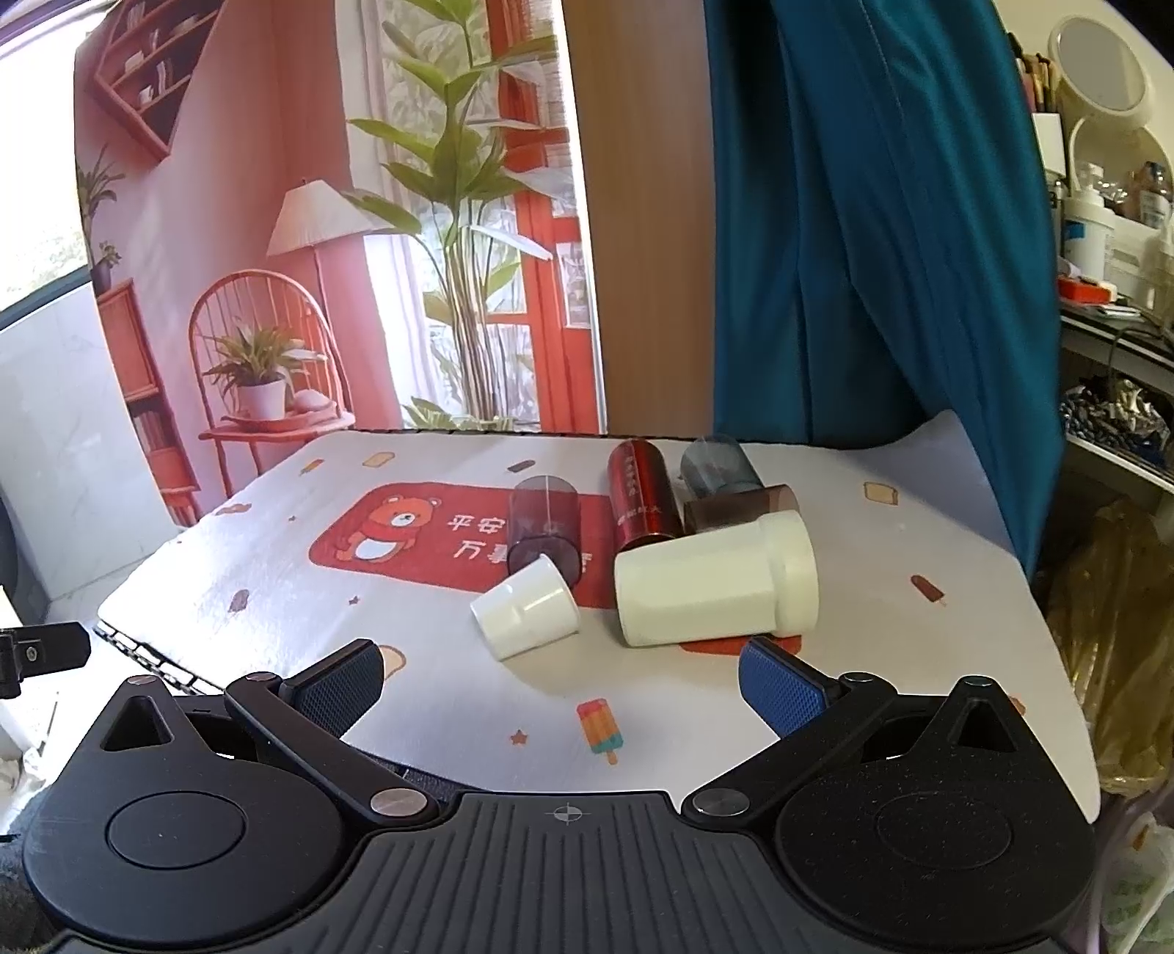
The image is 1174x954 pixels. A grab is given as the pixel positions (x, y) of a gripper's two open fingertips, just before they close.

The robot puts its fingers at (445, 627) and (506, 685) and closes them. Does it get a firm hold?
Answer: No

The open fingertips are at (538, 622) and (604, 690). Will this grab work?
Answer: No

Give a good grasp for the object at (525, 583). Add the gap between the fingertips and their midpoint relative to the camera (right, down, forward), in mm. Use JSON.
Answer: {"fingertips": [[465, 632], [581, 599]], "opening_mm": 89, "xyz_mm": [-34, 76, 395]}

